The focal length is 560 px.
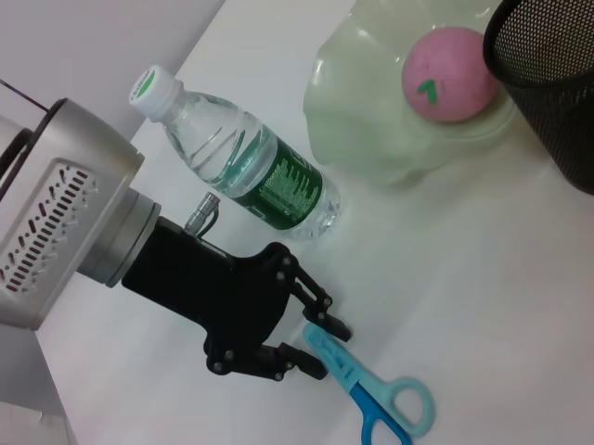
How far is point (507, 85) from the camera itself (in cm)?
26.8

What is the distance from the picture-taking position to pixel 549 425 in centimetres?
28.0

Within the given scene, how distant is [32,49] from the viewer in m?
0.750

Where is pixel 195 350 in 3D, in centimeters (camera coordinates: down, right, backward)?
(11.1, -9.4, -49.1)

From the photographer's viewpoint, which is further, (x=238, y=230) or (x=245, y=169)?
(x=238, y=230)

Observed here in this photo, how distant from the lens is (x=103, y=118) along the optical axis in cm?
83.5

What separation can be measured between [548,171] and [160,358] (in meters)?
0.365

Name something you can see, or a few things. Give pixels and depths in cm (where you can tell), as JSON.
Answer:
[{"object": "pale green fruit plate", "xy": [371, 139], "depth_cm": 44.2}, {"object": "pink peach", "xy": [447, 75], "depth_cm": 37.1}, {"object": "bottle", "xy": [255, 167], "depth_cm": 39.4}, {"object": "black mesh pen holder", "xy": [557, 103]}]

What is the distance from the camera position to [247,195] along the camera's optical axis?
0.404 metres

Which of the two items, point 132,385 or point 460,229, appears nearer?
point 460,229

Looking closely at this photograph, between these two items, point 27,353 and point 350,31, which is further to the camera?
point 27,353

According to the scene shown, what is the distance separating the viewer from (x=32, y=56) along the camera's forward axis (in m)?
0.753

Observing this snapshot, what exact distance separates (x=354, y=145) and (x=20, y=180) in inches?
9.50

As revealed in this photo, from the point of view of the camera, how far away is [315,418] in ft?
1.226

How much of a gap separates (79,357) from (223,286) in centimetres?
36.8

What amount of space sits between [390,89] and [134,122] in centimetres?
51.0

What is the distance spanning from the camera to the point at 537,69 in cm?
31.4

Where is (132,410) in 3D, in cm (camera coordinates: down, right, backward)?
(16.8, -15.4, -51.0)
